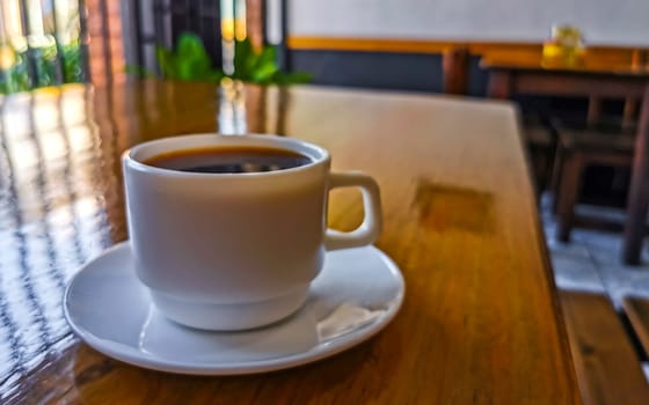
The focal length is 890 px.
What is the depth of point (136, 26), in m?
2.47
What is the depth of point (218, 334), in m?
0.38
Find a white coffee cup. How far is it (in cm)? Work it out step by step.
Location: (235, 232)
Endpoints: (131, 238), (379, 220)
Apparent span = √((379 - 131)² + (238 - 220)²) = 249 px
Actual span ≈ 10.4 cm
Distance from the camera = focal length × actual span / apparent span = 890 × 10.4 / 249 = 37.2 cm
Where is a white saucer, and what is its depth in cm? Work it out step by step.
Location: (233, 353)
Endpoints: (71, 325), (398, 309)
Apparent span = √((398 - 71)² + (325 - 309)²) = 327 px
Actual span ≈ 14.0 cm
Distance from the camera = focal length × actual span / apparent span = 890 × 14.0 / 327 = 38.1 cm
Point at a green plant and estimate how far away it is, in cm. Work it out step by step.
Location: (203, 67)
Endpoints: (126, 67), (310, 74)
Apparent span = √((310 - 126)² + (74 - 67)²) = 184 px
Actual span ≈ 43.8 cm
Distance from the camera = focal length × actual span / apparent span = 890 × 43.8 / 184 = 211.9 cm
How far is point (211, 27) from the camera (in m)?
2.98
